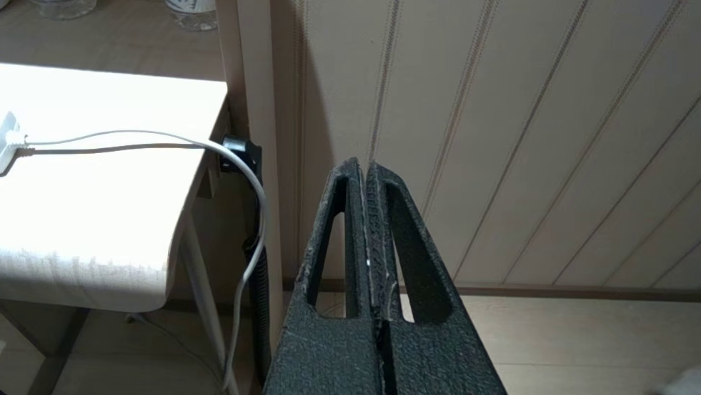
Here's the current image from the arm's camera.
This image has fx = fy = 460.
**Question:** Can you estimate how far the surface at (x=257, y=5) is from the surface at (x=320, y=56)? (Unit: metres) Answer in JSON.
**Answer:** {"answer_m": 0.211}

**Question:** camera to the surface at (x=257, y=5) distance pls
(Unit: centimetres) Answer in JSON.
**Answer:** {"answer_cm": 45.8}

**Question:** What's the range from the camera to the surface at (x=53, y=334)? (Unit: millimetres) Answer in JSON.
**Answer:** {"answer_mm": 950}

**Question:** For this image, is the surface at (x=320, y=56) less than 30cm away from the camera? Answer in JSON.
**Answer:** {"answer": false}

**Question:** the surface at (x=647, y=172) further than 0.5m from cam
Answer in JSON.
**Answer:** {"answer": true}

